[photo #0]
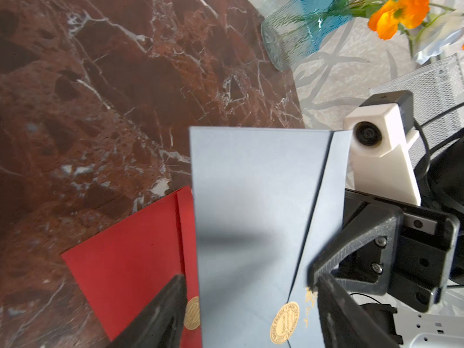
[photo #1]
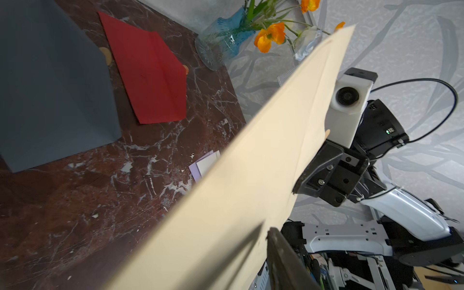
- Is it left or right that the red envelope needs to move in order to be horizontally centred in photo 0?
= right
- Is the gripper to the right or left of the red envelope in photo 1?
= right
